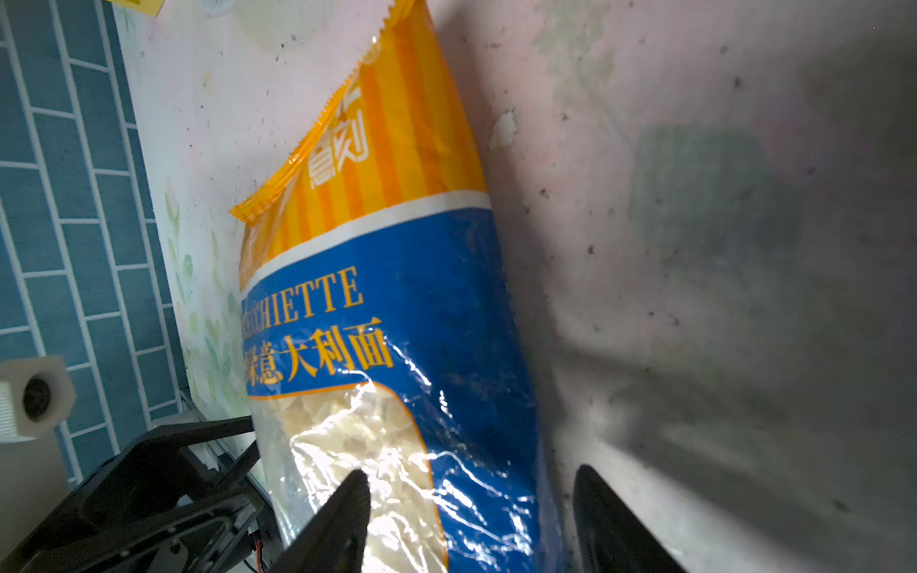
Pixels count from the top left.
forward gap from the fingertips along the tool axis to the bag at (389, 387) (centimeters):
1.6
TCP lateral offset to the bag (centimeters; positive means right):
-2.2
